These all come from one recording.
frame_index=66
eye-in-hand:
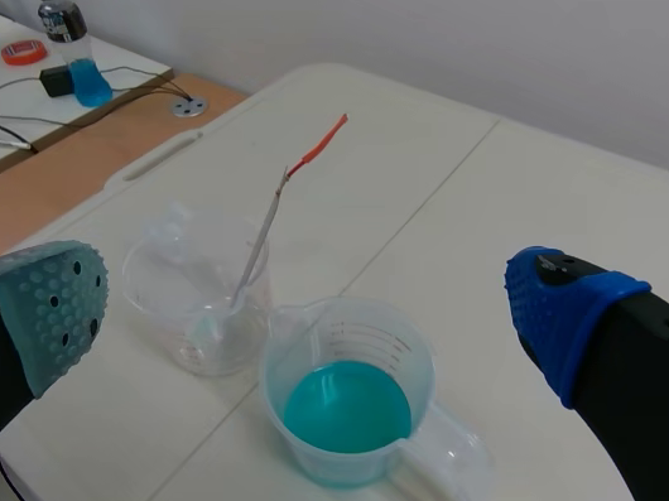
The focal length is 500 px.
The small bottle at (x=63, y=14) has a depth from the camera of 34.2 inches.
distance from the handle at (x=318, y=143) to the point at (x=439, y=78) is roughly 11.5 inches
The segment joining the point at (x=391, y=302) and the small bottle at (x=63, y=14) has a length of 32.8 inches.
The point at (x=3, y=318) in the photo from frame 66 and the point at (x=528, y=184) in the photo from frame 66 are 18.8 inches apart.
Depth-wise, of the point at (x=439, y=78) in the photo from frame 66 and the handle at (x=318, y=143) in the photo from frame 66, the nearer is the handle at (x=318, y=143) in the photo from frame 66.
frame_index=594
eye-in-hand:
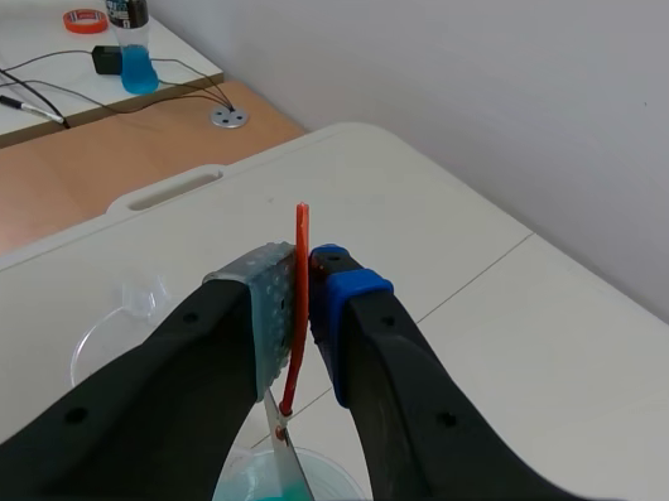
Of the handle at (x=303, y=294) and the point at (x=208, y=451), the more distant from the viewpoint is the handle at (x=303, y=294).
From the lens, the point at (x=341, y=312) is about 4.0 inches away.
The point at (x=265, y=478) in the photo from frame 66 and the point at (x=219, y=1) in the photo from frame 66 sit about 33.7 inches from each other.
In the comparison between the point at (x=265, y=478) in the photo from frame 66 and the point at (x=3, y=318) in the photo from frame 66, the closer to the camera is the point at (x=3, y=318) in the photo from frame 66.
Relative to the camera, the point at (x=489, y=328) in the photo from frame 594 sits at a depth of 17.3 inches.
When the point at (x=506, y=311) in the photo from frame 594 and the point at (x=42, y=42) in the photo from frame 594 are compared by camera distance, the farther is the point at (x=42, y=42) in the photo from frame 594.
